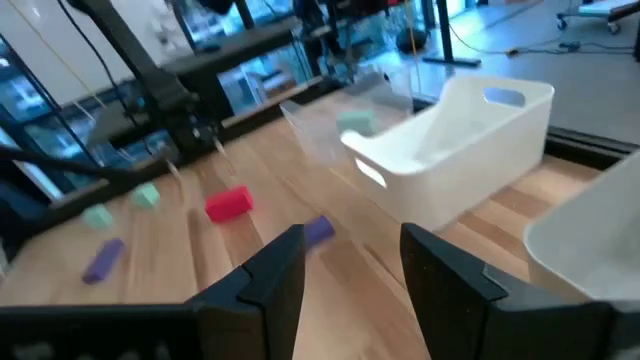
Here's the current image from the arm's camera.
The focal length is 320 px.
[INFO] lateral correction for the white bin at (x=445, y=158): Right
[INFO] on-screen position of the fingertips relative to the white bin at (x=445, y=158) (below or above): Below
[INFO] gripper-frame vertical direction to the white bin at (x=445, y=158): Down
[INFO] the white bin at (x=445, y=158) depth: 277mm
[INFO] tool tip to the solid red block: 374mm
